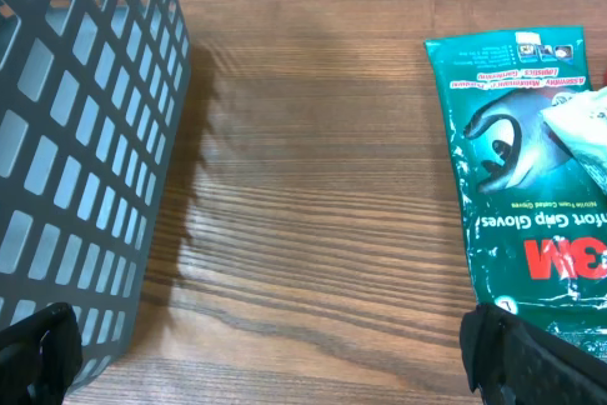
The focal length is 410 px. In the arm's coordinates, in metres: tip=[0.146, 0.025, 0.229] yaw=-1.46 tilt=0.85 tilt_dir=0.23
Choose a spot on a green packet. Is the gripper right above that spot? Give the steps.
Green packet: at (560, 263)
Where the gripper would land: (317, 338)
Offset right in the picture ≈ 0.185 m
Offset up in the picture ≈ 0.054 m
Picture right, in the arm's axes = (cos(yaw), sin(yaw)) = (cos(-1.46), sin(-1.46)) = (0.111, -0.994)
Picture up, in the arm's axes = (-sin(yaw), cos(yaw)) = (0.994, 0.111)
Move = offset right × picture right + offset up × picture up = 0.185 × (0.111, -0.994) + 0.054 × (0.994, 0.111) = (0.074, -0.178) m
Target = tip + move = (0.146, 0.025) + (0.074, -0.178) = (0.220, -0.153) m
Length of the move = √(0.074² + (-0.178)²) = 0.193 m
Lined up (within 0.02 m)? 0.193 ≥ 0.02, so no
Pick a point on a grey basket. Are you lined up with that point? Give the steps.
Grey basket: at (33, 68)
Where the gripper would land: (317, 338)
Offset right in the picture ≈ -0.113 m
Offset up in the picture ≈ 0.107 m
Picture right, in the arm's axes = (cos(yaw), sin(yaw)) = (cos(-1.46), sin(-1.46)) = (0.111, -0.994)
Picture up, in the arm's axes = (-sin(yaw), cos(yaw)) = (0.994, 0.111)
Move = offset right × picture right + offset up × picture up = -0.113 × (0.111, -0.994) + 0.107 × (0.994, 0.111) = (0.094, 0.124) m
Target = tip + move = (0.146, 0.025) + (0.094, 0.124) = (0.240, 0.149) m
Length of the move = √(0.094² + 0.124²) = 0.156 m
Lined up (within 0.02 m)? 0.156 ≥ 0.02, so no
